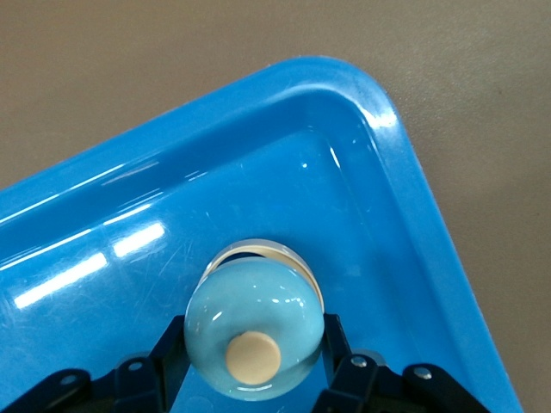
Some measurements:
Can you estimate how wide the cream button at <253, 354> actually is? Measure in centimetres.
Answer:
~1.9 centimetres.
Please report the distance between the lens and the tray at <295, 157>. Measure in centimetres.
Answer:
~16.0 centimetres.
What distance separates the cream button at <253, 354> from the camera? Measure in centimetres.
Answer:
~11.7 centimetres.
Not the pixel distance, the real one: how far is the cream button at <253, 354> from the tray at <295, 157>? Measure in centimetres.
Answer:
~8.9 centimetres.
